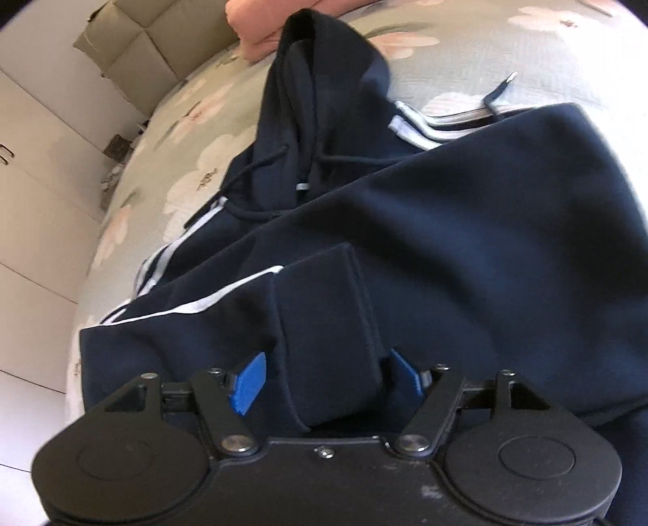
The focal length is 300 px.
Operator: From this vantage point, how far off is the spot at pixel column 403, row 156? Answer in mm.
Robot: 207 mm.
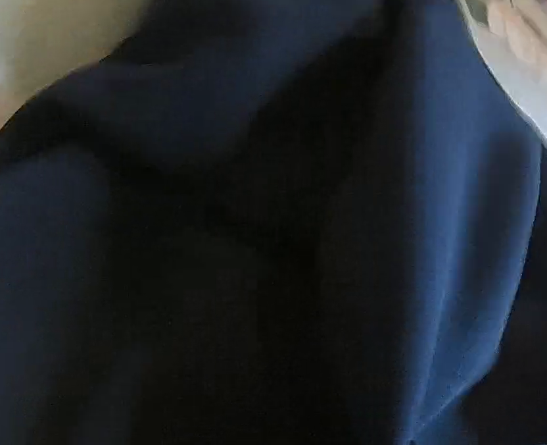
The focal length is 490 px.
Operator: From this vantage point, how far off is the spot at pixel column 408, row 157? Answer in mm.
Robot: 150 mm.
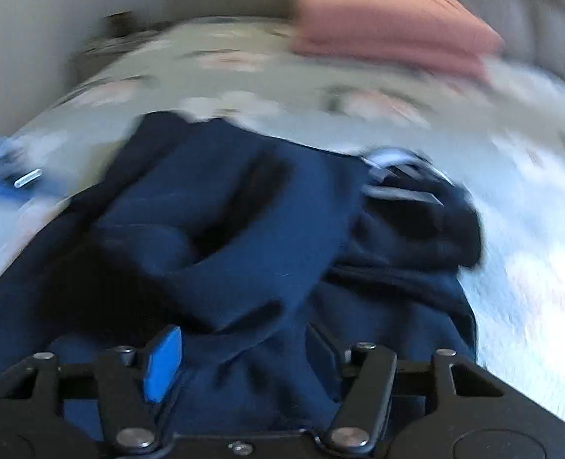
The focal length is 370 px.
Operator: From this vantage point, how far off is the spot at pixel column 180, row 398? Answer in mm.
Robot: 240 mm.
